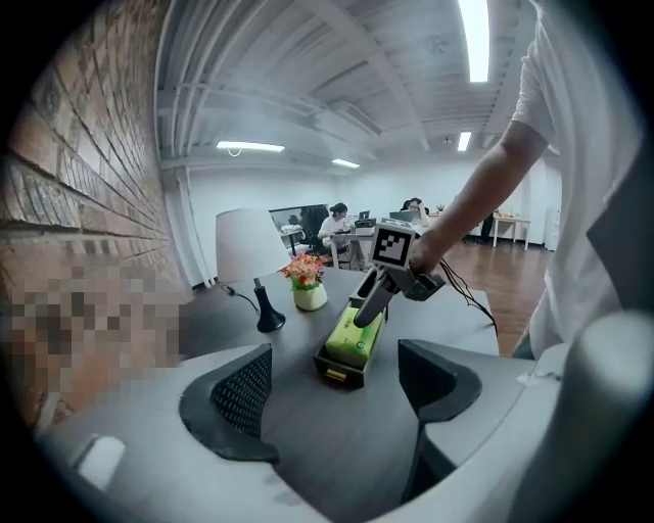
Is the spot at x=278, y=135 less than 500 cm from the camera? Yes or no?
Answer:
yes
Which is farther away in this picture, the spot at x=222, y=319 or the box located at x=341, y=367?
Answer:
The spot at x=222, y=319 sits farther back.
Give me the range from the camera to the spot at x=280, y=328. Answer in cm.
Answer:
It's roughly 46.2 cm from the lens.
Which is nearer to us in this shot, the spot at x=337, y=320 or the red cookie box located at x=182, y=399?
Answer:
This photo doesn't show any red cookie box.
